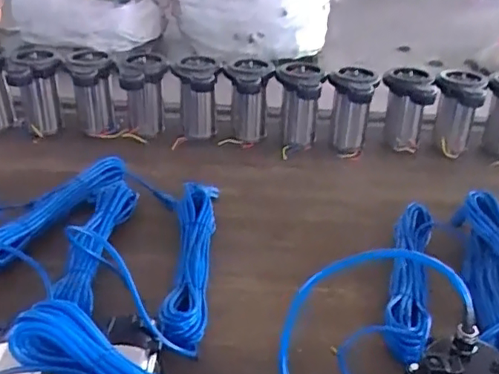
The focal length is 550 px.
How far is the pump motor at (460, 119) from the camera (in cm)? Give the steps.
Opposite edges: (460, 69), (454, 158)
Real size ≈ 21.6 cm
Size in the image = √((460 − 454)² + (158 − 69)²) = 89 px
Distance = focal length × real size / size in the image = 550 × 21.6 / 89 = 133.5 cm
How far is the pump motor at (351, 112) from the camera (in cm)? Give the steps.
Opposite edges: (354, 66), (354, 158)
Real size ≈ 22.0 cm
Size in the image = 158 − 66 = 92 px
Distance = focal length × real size / size in the image = 550 × 22.0 / 92 = 131.5 cm
